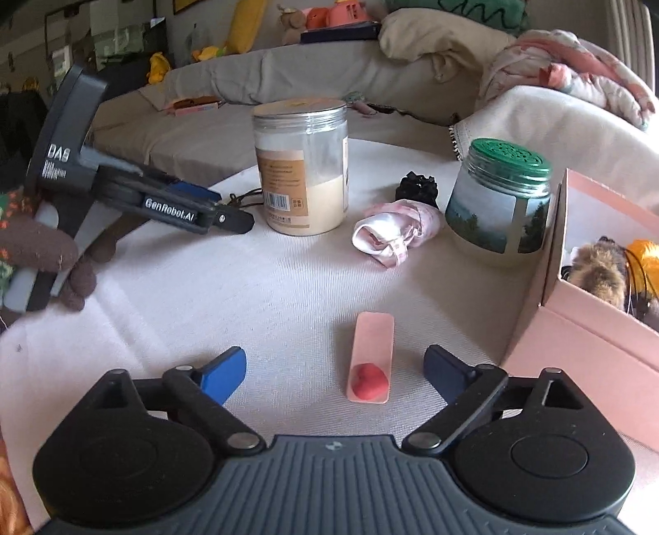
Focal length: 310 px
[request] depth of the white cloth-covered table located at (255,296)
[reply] ~19.8 centimetres
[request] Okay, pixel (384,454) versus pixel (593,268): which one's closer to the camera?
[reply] pixel (384,454)
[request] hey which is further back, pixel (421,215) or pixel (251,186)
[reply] pixel (251,186)
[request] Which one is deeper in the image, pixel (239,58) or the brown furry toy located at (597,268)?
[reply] pixel (239,58)
